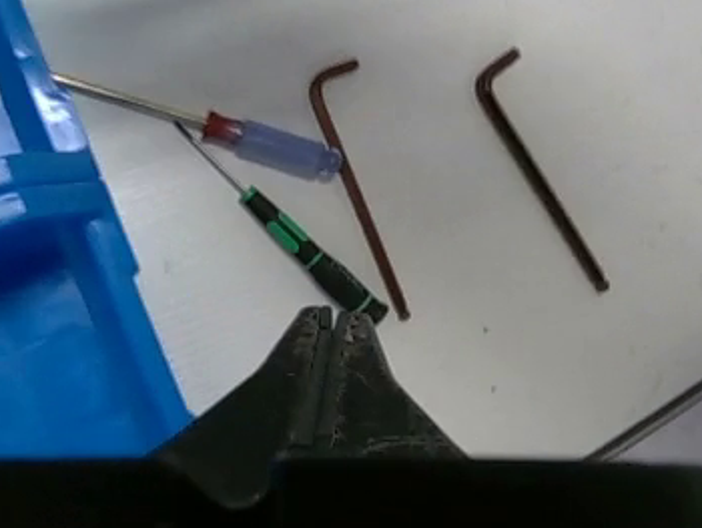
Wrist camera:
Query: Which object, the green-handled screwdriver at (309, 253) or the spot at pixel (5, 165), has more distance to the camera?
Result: green-handled screwdriver at (309, 253)
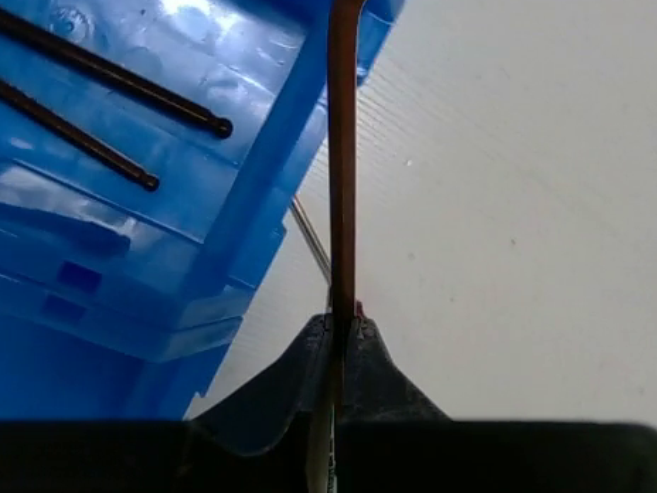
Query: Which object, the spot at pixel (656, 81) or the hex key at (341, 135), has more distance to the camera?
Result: spot at pixel (656, 81)
